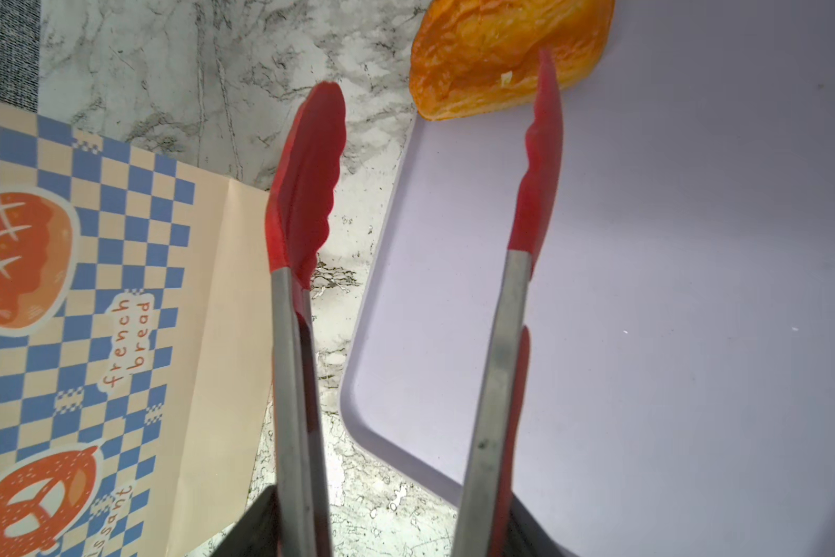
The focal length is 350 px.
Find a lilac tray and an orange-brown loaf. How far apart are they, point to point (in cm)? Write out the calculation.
Lilac tray: pixel (714, 442), depth ≈ 18.3 cm
Orange-brown loaf: pixel (478, 40), depth ≈ 19.4 cm
Gap across the image ≈ 23.4 cm
Depth gap = 19.4 - 18.3 = 1.1 cm
Total distance = sqrt(gap across the image^2 + depth gap^2) = sqrt(23.4^2 + 1.1^2) = 23.4 cm
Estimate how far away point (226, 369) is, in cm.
27.2
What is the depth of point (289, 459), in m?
0.082
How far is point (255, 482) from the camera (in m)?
0.331
